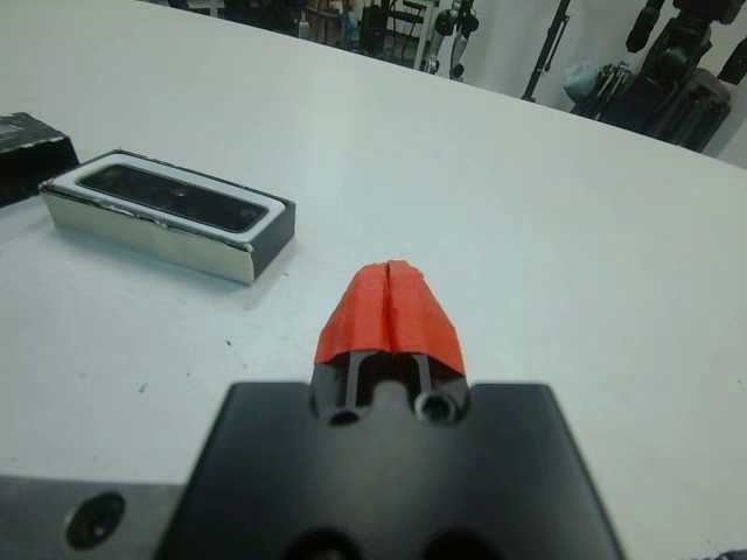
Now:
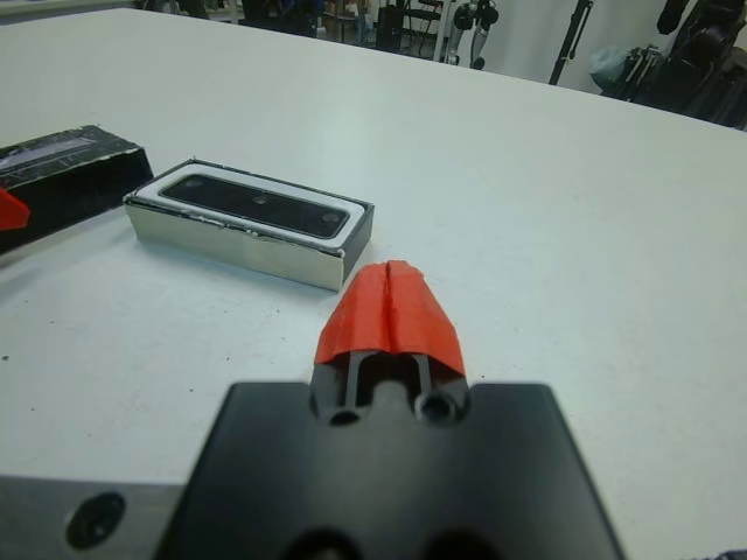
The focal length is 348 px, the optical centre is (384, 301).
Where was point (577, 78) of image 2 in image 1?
[551, 91]
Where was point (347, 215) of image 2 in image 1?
[265, 211]
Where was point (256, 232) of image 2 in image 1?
[165, 224]
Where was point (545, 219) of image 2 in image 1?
[472, 225]
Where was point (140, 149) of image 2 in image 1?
[66, 138]
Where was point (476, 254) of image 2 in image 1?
[397, 255]
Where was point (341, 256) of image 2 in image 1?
[248, 250]
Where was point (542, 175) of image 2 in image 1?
[479, 183]
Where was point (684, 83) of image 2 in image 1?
[648, 101]
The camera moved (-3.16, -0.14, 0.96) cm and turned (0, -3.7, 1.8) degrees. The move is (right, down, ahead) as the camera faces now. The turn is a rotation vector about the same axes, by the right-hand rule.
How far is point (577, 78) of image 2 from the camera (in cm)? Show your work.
Same point in image 1: (551, 91)
Lens distortion: small
With the camera's turn undone = (551, 91) rotated by (0, 3.7, -1.8) degrees = (573, 78)
Shift in x = 573 - 577 = -4 px, too small to triangulate
Depth by eye ≈ 252.2 cm
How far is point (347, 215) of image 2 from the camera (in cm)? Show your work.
Same point in image 1: (265, 211)
Lens distortion: small
With the camera's turn undone = (265, 211) rotated by (0, 3.7, -1.8) degrees = (287, 216)
Shift in x = 287 - 347 = -60 px
Pixels from centre = 287 - 384 = -97 px
Depth = (focal length × move right - pixels from centre × move ahead) / shift = (348 × (-3.16) - (-97) × 0.96) / (-60) = (-1099.68 - (-93.12)) / (-60) = -1006.56 / (-60) = 16.8 cm
